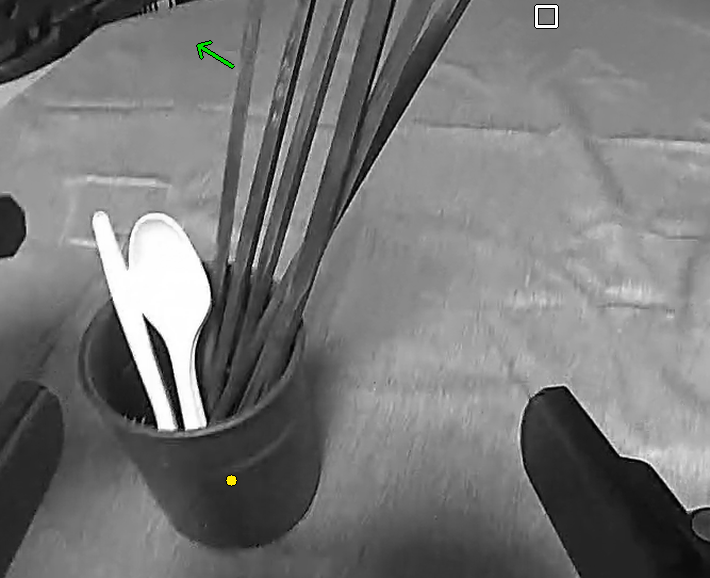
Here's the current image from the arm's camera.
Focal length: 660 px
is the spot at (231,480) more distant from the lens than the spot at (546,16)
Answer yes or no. no
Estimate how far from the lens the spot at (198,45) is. 63.5 centimetres
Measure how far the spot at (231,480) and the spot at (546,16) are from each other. 61.0 centimetres
